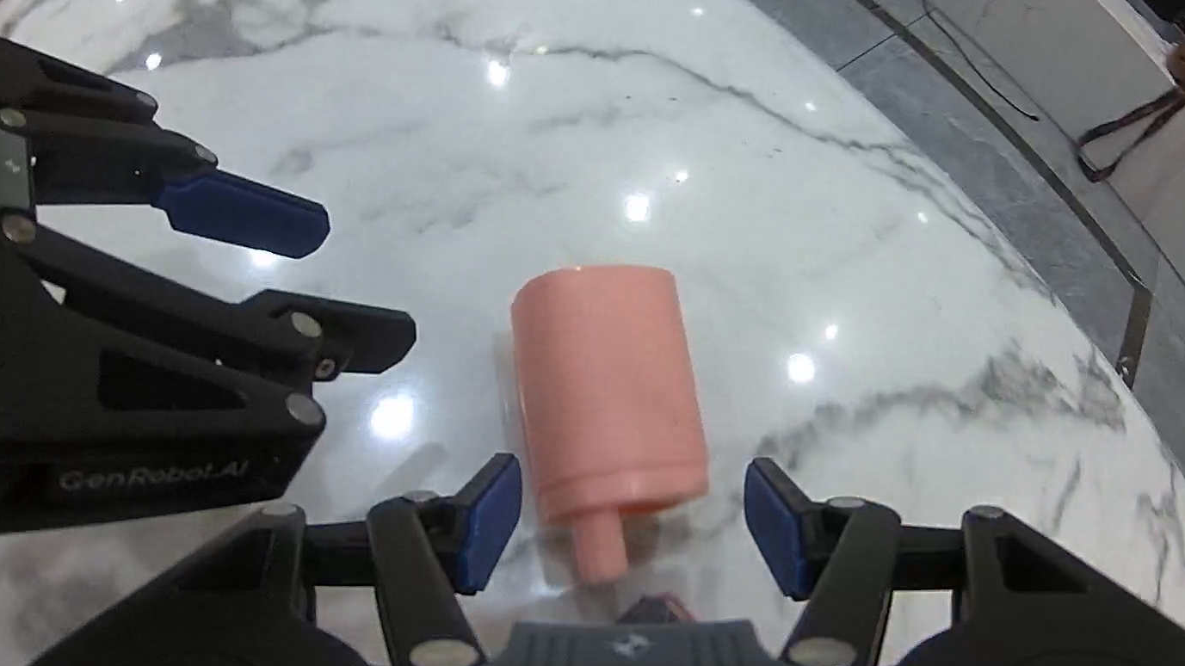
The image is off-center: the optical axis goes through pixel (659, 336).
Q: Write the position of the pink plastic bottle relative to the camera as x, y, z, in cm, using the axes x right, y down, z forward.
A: (-0.7, 2.1, 18.0)
